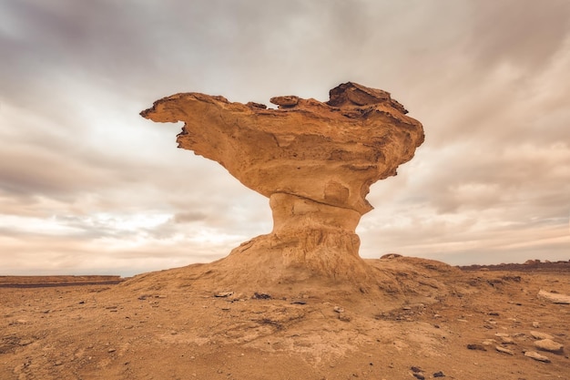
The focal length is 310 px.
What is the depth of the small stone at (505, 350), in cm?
606.6
